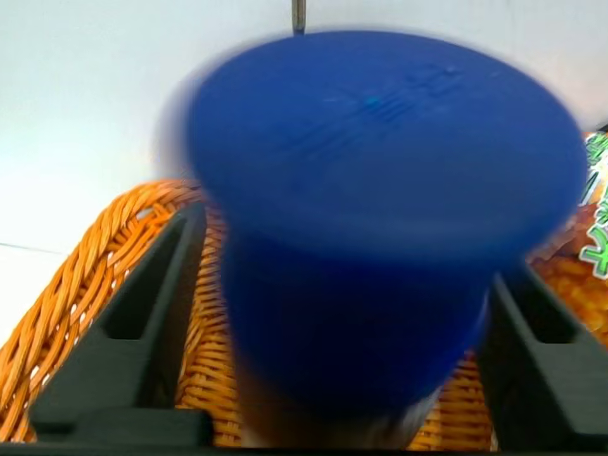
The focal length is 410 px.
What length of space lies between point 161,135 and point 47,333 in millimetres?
97

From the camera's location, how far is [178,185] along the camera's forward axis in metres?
0.194

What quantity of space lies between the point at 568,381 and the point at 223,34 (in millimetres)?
145

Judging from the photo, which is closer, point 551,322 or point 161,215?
point 551,322

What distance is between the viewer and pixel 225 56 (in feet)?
0.512

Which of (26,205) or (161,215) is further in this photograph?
(26,205)

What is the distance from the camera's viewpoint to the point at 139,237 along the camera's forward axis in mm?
186

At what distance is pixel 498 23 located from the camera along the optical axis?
0.133 meters

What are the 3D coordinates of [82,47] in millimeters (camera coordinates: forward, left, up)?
(162, 90, 73)

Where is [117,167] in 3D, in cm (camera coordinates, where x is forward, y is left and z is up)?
(21.0, 9.7, 3.1)

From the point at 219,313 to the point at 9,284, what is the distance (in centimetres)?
15.5

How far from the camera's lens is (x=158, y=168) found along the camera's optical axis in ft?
0.675

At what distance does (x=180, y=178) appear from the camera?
7.98 inches

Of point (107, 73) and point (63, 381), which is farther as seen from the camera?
point (107, 73)

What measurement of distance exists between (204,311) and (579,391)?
0.184 meters

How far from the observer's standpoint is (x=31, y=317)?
0.477ft

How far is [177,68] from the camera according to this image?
16.3cm
